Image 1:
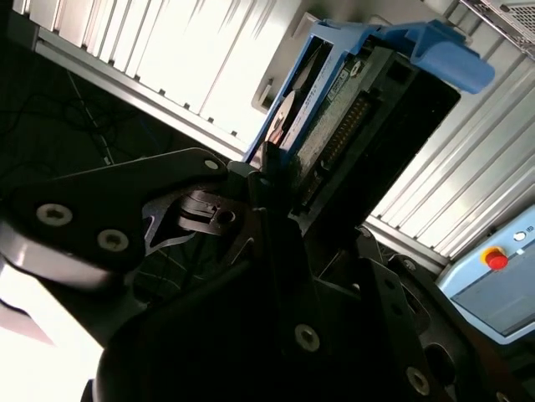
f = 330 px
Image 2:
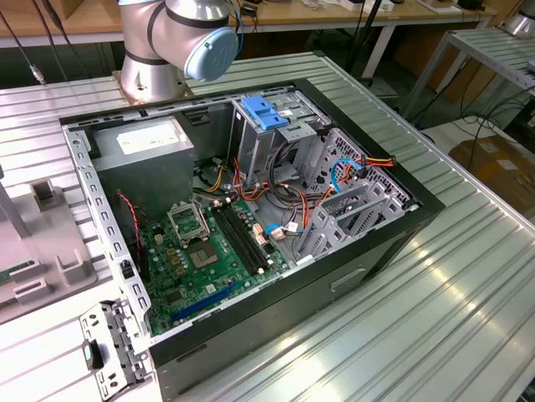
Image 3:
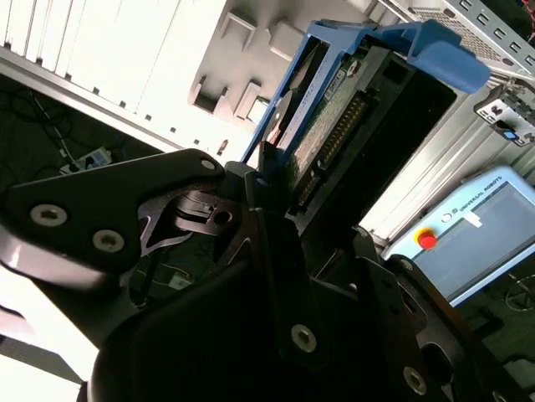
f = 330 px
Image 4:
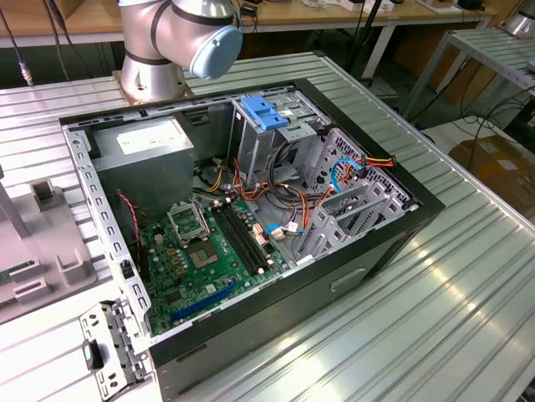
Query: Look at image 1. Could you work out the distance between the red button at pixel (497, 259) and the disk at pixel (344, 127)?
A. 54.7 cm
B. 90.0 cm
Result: A
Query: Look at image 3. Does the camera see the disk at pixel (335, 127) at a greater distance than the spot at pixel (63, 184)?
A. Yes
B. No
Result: A
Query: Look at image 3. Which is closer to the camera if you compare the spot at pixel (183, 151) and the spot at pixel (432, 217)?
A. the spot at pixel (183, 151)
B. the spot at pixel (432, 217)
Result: A
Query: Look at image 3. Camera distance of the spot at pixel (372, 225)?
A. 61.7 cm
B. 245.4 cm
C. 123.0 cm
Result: A
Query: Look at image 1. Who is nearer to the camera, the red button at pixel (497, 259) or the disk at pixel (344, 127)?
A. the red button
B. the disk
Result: B
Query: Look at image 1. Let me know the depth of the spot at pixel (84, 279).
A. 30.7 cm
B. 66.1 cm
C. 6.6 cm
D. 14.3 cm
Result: C
